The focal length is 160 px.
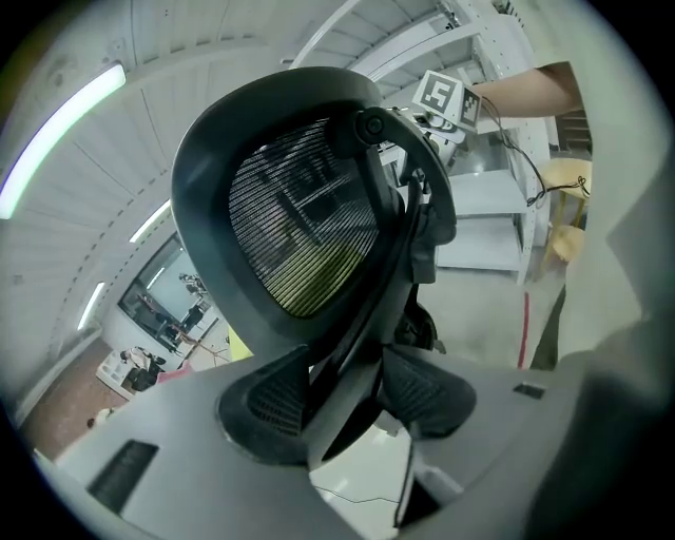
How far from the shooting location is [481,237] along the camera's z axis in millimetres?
1074

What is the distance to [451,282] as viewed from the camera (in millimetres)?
1111

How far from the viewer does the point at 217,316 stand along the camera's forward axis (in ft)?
12.36

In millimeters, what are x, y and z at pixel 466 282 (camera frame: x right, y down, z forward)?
(956, 98, 1033)

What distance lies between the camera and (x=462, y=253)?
1.15m

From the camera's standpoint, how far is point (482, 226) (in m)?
1.09

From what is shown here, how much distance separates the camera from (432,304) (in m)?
1.10

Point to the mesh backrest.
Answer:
[300, 228]

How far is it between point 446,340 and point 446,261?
0.67m

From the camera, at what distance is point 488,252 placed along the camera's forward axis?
991 millimetres

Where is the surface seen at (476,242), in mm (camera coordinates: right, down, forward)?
(1132, -230, 1097)

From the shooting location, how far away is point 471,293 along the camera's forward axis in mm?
959
